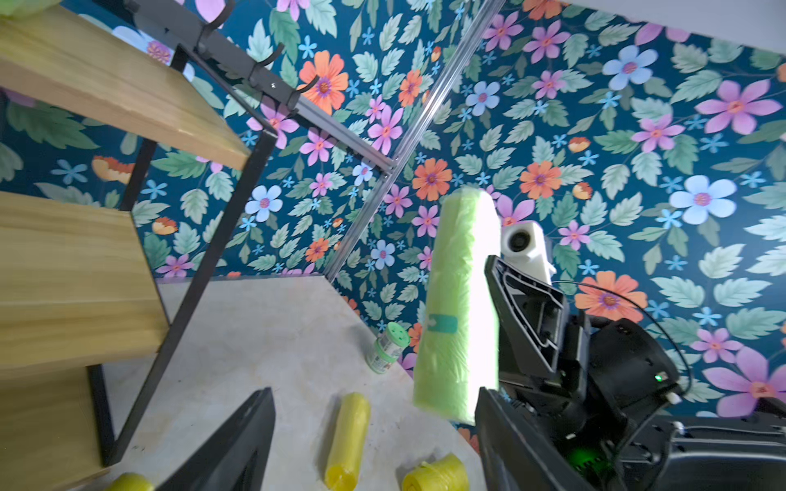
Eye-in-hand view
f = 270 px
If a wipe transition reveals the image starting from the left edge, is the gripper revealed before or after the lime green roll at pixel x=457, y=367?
before
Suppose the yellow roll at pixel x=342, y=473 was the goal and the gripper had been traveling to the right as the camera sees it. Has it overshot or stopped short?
overshot
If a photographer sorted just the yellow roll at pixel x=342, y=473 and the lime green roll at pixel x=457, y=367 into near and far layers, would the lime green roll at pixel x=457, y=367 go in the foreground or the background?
the foreground
